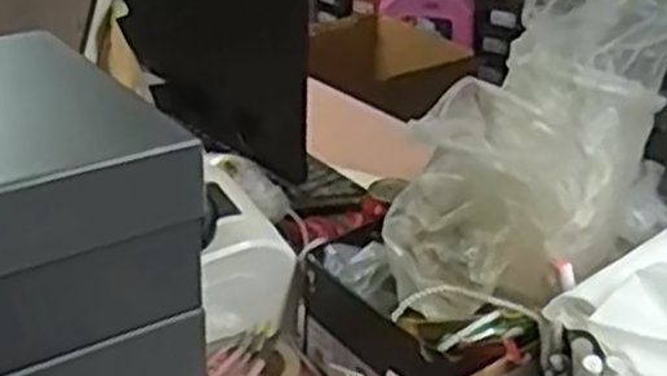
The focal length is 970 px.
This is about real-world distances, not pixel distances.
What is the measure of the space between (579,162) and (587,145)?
0.213 feet

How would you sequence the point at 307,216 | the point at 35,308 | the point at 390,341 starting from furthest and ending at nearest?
the point at 307,216
the point at 390,341
the point at 35,308

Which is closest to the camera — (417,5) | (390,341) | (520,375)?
(520,375)

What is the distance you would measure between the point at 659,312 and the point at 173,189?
36.2cm

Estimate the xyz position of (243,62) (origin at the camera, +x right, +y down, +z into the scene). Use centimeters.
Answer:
(-11.2, -15.4, 119.6)

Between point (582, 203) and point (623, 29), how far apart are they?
165 mm

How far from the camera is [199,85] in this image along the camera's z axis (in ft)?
4.033

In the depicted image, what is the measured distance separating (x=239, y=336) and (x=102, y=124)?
0.386m

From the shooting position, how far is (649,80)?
2.986 ft

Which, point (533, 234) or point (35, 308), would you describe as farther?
point (533, 234)

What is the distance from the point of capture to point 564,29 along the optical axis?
0.910 metres

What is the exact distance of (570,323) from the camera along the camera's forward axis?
72.3 centimetres

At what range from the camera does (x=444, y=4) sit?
289.3 cm

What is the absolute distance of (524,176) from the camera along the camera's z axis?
796mm

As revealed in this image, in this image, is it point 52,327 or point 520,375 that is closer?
point 52,327

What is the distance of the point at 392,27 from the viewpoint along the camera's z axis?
2.558 metres

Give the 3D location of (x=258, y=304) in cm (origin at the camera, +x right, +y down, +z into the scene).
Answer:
(-7.1, 10.9, 92.1)

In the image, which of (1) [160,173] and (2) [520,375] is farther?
(2) [520,375]

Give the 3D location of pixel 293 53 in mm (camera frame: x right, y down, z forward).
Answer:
(-48, -162, 1169)

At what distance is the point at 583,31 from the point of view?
2.960 ft

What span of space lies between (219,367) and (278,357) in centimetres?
5.3

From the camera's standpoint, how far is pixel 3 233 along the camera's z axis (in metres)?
0.509

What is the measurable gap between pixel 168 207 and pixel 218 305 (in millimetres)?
359
